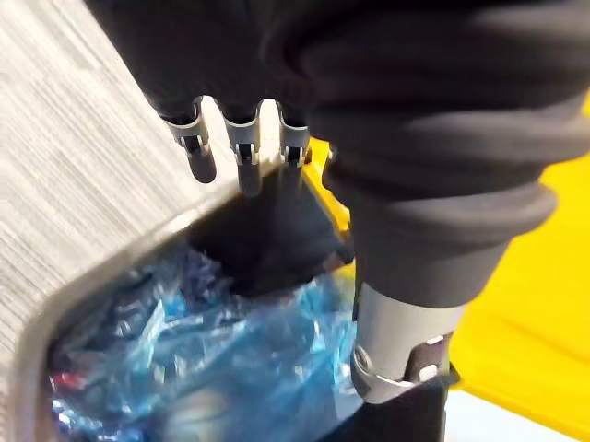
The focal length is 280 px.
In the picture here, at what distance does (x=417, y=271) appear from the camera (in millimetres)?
83

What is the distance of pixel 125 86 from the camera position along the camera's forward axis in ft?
1.762

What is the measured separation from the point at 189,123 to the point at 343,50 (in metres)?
0.095

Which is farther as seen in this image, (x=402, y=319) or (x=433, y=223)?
(x=402, y=319)

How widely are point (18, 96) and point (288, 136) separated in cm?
51.5

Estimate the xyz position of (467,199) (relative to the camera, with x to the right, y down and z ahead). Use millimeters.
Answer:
(39, -7, 66)

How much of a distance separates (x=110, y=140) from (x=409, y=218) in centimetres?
57.0

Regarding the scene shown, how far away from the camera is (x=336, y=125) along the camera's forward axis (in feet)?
0.232

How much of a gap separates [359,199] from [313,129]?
0.023m

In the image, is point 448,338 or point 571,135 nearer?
point 571,135

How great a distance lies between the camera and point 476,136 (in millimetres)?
57

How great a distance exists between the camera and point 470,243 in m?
0.066

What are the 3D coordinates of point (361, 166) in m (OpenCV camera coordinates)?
(0.016, -0.017, 0.075)

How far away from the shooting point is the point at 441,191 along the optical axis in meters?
0.068

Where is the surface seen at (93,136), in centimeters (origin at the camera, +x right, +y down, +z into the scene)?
(-35.2, -15.7, 47.2)

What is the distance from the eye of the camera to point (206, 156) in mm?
162

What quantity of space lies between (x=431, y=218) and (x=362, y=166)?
2.2cm

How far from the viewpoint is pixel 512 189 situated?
0.061 metres

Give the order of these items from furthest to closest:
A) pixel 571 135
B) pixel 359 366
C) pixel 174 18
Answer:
pixel 359 366 > pixel 174 18 > pixel 571 135

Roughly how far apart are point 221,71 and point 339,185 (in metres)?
0.052

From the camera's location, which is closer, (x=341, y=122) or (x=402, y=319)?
(x=341, y=122)

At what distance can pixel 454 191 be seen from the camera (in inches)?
2.63

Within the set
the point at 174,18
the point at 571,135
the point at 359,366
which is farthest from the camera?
the point at 359,366
